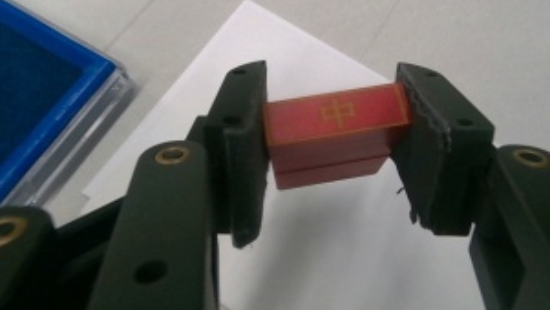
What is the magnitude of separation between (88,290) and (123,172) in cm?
8.8

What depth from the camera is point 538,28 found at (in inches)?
6.90

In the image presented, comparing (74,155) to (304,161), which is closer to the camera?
(304,161)

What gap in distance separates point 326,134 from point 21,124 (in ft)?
0.365

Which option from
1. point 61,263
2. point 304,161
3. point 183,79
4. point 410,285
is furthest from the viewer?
point 183,79

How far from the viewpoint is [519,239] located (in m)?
0.062

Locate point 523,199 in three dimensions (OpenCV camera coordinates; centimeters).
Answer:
(4.1, 0.7, 6.2)

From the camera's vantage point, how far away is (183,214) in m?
0.063

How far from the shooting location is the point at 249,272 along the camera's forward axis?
0.464ft

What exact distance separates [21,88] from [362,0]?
14.2 centimetres

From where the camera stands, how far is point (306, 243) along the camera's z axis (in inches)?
5.68

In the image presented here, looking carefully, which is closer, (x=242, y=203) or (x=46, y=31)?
(x=242, y=203)

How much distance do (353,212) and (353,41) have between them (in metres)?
0.075

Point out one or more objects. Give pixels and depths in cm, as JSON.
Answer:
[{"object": "red rectangular stamp block", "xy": [335, 132], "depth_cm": 9.3}]

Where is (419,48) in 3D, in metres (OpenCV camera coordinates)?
(0.064, -0.048, 0.170)

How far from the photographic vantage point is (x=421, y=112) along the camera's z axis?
3.44 inches

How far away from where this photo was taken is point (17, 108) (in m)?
0.144

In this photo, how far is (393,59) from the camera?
16.8 cm
